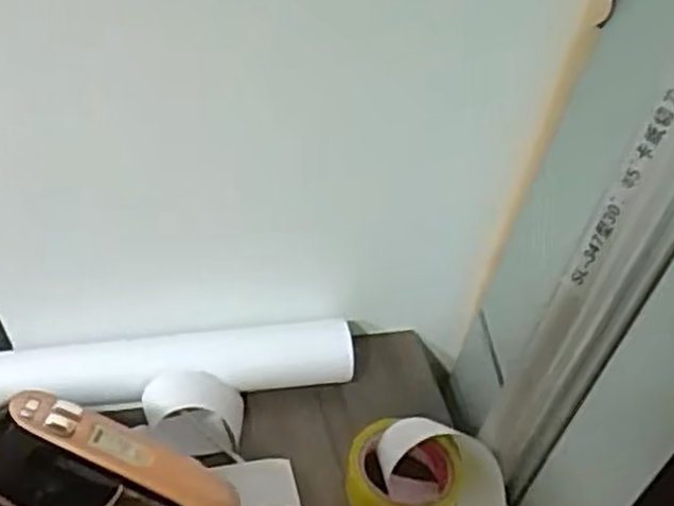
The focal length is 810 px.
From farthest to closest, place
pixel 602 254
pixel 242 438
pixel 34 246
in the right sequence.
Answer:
pixel 242 438, pixel 34 246, pixel 602 254

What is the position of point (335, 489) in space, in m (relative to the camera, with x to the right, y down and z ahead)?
(-0.003, 0.237, 0.820)

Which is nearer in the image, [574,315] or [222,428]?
[574,315]

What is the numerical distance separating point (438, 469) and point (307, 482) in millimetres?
147

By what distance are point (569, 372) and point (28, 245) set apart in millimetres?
483

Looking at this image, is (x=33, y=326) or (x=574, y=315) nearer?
(x=574, y=315)

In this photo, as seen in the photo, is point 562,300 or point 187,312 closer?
point 562,300

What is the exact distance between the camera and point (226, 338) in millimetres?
806

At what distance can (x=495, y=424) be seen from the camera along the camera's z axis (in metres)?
0.75

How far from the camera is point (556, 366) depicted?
0.67m

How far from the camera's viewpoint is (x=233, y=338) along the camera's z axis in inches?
31.77

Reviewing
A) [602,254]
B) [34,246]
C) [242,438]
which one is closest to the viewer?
[602,254]

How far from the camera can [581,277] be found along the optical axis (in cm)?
61.8

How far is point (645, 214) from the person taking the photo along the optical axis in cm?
56.1

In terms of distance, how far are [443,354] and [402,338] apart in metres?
0.09

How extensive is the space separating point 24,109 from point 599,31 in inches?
17.91

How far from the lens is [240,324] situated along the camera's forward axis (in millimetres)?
814

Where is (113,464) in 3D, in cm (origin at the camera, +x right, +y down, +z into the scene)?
(-15.4, 14.6, 55.0)

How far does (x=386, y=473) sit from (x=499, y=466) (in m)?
0.10

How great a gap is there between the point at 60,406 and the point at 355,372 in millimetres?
361

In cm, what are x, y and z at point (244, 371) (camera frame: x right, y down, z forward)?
(-9.3, 11.8, 80.4)

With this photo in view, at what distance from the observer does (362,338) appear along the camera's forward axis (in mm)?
884

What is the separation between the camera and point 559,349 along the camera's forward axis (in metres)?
0.66
